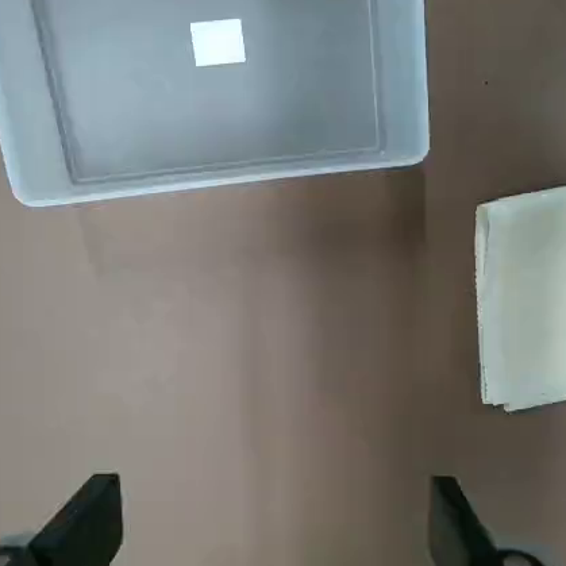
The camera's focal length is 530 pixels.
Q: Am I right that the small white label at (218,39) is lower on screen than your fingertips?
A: No
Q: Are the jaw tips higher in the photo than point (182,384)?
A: No
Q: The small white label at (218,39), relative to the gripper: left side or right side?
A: Left
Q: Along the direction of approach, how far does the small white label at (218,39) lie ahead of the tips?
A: Approximately 0.349 metres
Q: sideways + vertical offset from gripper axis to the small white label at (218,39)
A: 0.077 metres left, 0.256 metres up
